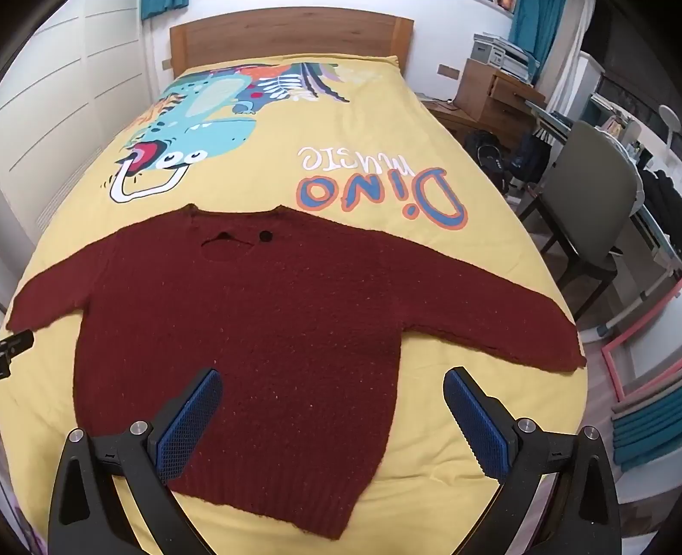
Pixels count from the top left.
Prompt: Tell me which of the surface at (222, 75) and the surface at (318, 142) sits nearer to the lens.
Response: surface at (318, 142)

Prompt: Given the surface at (462, 391) and the surface at (448, 159), return the one closer to the camera.
Response: surface at (462, 391)

Prompt: From the camera, how far is the bedspread seen at (426, 161) in meters? Digits only. Answer "missing" if you can't see it.
Response: 0.65

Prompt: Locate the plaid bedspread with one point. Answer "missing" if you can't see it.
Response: missing

